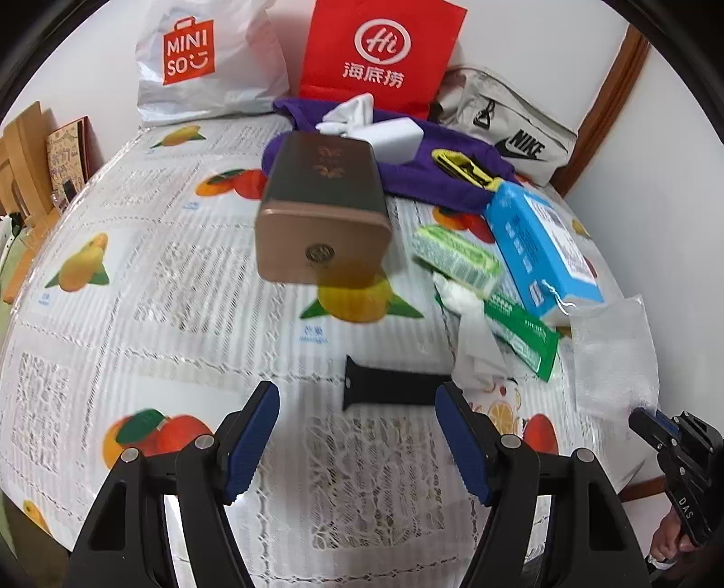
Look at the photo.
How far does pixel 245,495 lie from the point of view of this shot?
0.114 metres.
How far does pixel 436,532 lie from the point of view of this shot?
0.122 metres.
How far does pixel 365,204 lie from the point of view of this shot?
0.157 metres.
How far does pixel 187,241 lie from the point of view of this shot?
0.187 metres.
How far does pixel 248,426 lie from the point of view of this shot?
0.082 metres.
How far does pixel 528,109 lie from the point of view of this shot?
0.351 metres.
